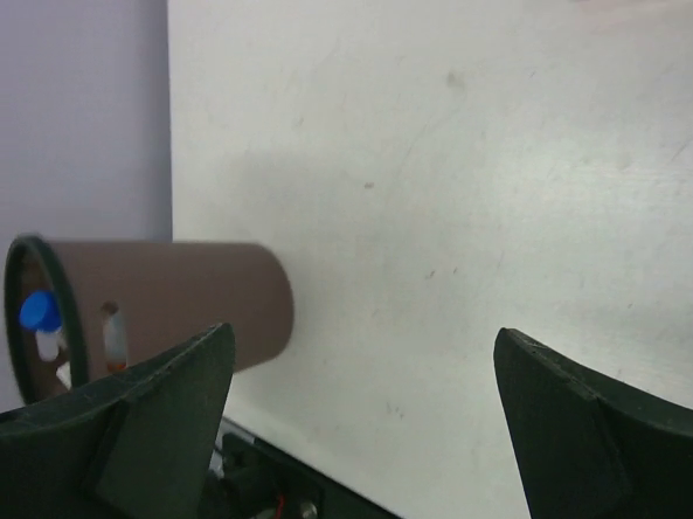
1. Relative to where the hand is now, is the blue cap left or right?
Left for the blue cap.
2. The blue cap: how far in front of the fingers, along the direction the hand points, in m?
0.128 m forward.
